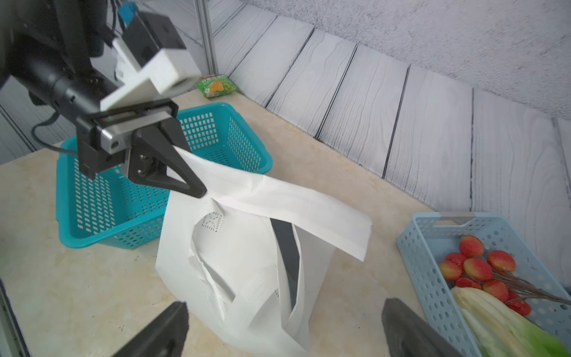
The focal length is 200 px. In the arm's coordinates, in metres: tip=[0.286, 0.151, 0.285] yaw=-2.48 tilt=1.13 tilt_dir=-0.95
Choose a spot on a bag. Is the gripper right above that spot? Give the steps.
Bag: at (248, 243)
Going straight down, the gripper lands at: (269, 340)
Error right in the picture ≈ -0.030 m
Error up in the picture ≈ 0.066 m
Picture right, in the arm's axes = (cos(yaw), sin(yaw)) = (cos(-2.48), sin(-2.48)) = (-0.789, -0.614)
Picture up, in the arm's axes = (-sin(yaw), cos(yaw)) = (0.614, -0.789)
Move = error right * picture right + error up * picture up = -0.030 * (-0.789, -0.614) + 0.066 * (0.614, -0.789) = (0.064, -0.034) m
Target = tip + move = (0.286, 0.151) + (0.064, -0.034) = (0.350, 0.117) m
Distance to move = sqrt(0.064^2 + (-0.034)^2) = 0.072 m
Lined up (within 0.02 m)? 0.072 >= 0.02, so no
